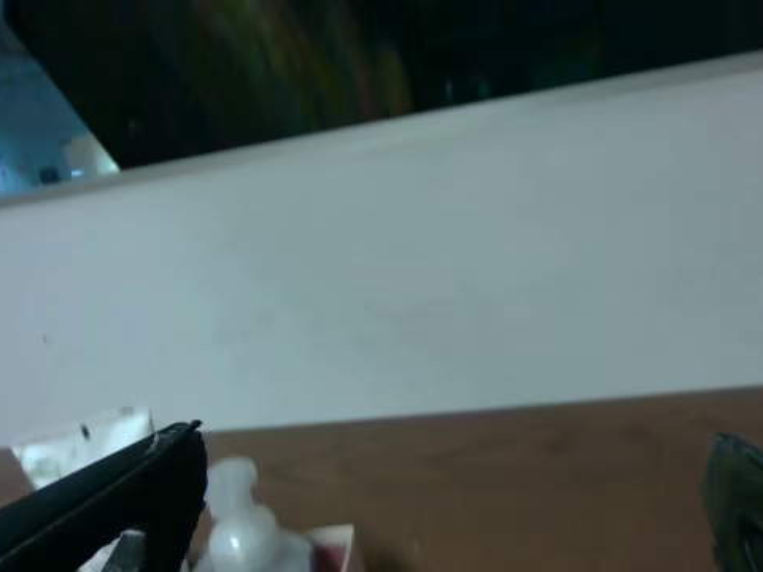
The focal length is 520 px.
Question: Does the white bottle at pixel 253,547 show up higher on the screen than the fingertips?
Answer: no

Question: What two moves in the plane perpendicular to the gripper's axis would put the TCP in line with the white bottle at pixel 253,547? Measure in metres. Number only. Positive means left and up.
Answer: [0.119, -0.203]

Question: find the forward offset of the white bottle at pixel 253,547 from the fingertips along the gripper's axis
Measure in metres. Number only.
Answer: 0.143

